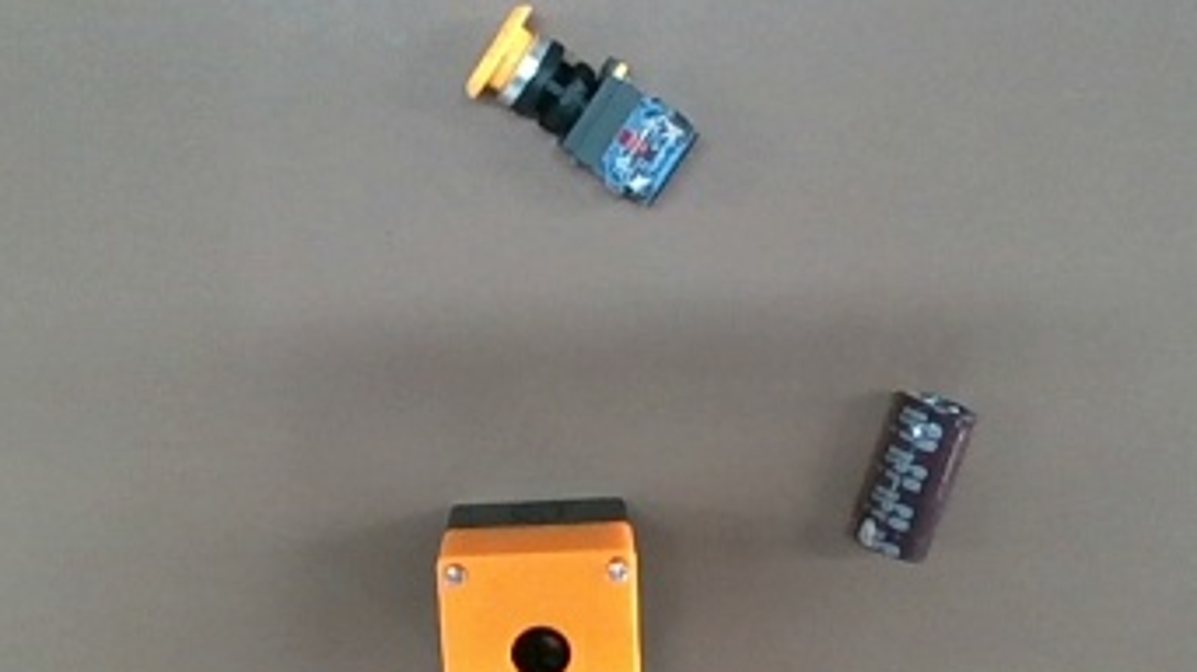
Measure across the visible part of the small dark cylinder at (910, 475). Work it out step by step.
Actual size ≈ 6.5 cm
Edge pixels: (882, 555), (939, 397)
Size in the image = √((939 − 882)² + (555 − 397)²) = 168 px
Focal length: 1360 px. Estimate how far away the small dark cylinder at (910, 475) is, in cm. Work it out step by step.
Depth = focal length × actual size / size in the image = 1360 × 6.5 / 168 = 52.6 cm
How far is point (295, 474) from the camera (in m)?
0.544
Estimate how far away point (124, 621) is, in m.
0.558
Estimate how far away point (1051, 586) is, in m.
0.558
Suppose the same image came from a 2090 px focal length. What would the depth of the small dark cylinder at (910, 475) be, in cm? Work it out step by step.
Depth = focal length × actual size / size in the image = 2090 × 6.5 / 168 = 80.9 cm
